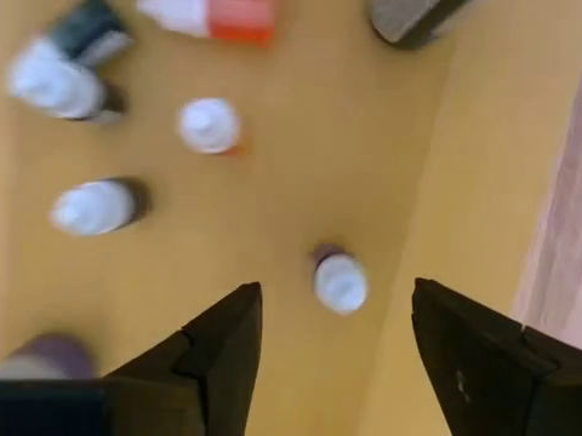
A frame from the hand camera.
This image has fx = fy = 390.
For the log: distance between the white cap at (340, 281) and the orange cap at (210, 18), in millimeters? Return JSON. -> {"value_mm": 102}
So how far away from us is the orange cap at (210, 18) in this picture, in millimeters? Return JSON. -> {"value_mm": 137}
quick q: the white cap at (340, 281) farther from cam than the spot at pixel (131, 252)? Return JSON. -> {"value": false}
